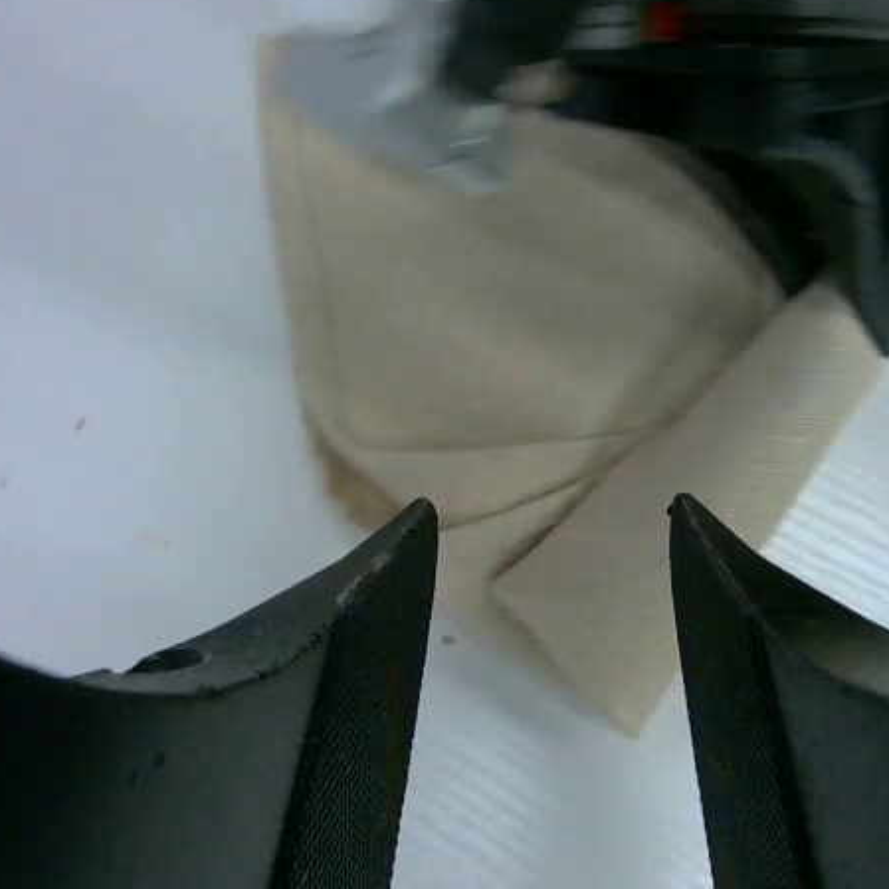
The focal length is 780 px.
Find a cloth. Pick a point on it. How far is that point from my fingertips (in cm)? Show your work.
Where the fingertips would meet: pixel (546, 514), depth ~ 14.9 cm
Cloth: pixel (565, 353), depth ~ 24.7 cm
Forward = object depth - fingertip depth = 24.7 - 14.9 = 9.8 cm
Right of the fingertips ~ 0.5 cm
Down from the fingertips ~ -3.9 cm
Distance = sqrt(forward**2 + right**2 + down**2) = sqrt(9.8**2 + 0.5**2 + (-3.9)**2) = 10.6 cm
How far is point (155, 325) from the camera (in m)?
0.253
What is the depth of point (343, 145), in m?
0.266
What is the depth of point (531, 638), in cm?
22.7
